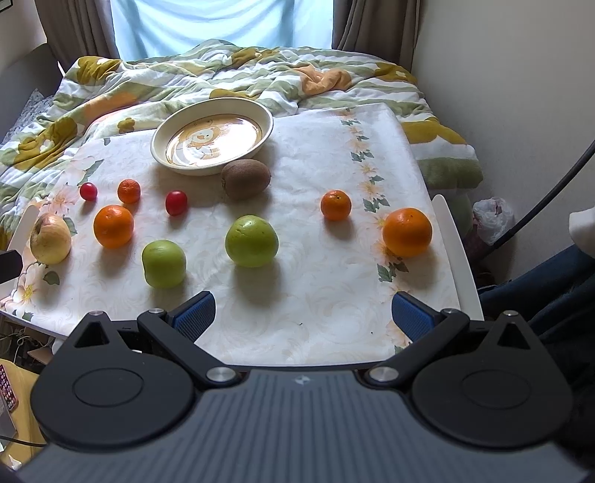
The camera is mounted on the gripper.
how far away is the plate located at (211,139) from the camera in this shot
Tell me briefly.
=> Around 40.7 centimeters.
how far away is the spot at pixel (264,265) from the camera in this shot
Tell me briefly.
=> Around 29.2 centimeters.
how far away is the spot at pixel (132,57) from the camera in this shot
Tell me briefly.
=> Around 120.3 centimeters.
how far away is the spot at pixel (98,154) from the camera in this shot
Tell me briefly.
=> Around 40.5 centimeters.
